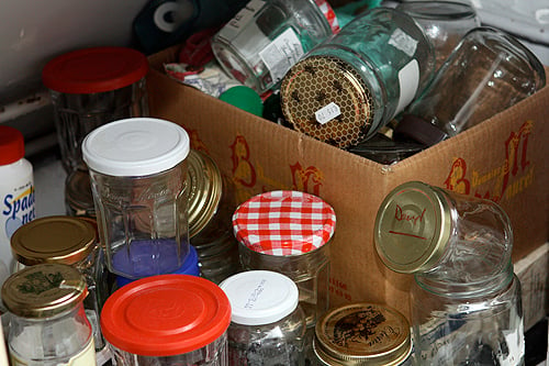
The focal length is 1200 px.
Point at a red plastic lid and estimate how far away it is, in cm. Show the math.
Position in the image: (165, 315)
Edges: (101, 322), (230, 308)
Span in pixels = √((230 - 101)² + (322 - 308)²) = 130 px
Physical span ≈ 8.8 cm
Depth = focal length × physical span / span in pixels = 1200 × 8.8 / 130 = 81.2 cm
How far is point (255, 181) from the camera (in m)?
1.018
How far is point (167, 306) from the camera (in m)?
0.833
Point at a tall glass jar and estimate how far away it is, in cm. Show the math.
Position in the image: (358, 78)
Edges: (292, 124), (423, 32)
Span in pixels = √((423 - 292)² + (124 - 32)²) = 160 px
Physical span ≈ 12.9 cm
Depth = focal length × physical span / span in pixels = 1200 × 12.9 / 160 = 96.8 cm
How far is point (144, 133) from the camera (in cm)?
89.4
